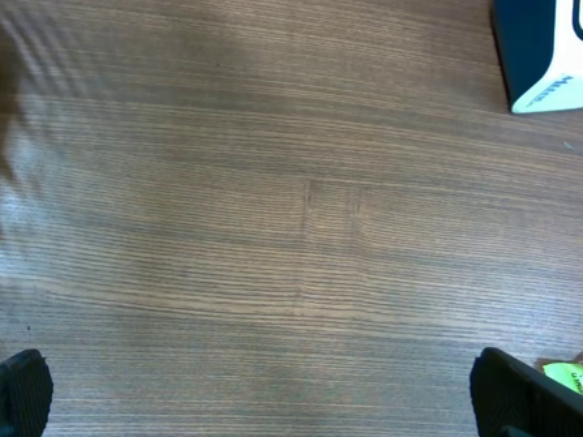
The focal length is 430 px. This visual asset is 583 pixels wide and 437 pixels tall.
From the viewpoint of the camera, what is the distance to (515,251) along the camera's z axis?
1.069 ft

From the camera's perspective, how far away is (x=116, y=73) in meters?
0.28

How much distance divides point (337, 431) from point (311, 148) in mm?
191

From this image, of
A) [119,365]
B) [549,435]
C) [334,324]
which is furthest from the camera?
[334,324]

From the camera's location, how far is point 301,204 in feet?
0.97

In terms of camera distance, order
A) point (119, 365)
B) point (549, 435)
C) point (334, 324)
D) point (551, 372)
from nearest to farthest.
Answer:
point (549, 435), point (119, 365), point (334, 324), point (551, 372)

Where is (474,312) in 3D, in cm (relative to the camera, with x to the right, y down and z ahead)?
(13.0, 6.7, 31.0)

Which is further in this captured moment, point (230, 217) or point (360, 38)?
point (360, 38)

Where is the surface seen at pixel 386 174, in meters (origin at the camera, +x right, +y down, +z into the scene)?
(0.069, -0.032, 0.313)

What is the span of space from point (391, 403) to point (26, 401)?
9.90 inches

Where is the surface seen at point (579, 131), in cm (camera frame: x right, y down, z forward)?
(23.4, -7.1, 35.8)

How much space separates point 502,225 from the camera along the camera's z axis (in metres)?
0.33

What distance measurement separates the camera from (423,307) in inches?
11.89

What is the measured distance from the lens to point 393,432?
0.28 meters

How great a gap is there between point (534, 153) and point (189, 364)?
304mm

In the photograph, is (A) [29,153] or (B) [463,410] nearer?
(A) [29,153]

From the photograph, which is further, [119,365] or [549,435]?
[119,365]

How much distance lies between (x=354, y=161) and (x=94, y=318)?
20.4 cm

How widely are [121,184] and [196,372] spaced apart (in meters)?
0.13

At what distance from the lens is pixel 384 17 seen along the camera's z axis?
33.6cm

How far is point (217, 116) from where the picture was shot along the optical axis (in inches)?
11.52

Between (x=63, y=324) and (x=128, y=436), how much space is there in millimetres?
79

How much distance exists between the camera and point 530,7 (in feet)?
1.01
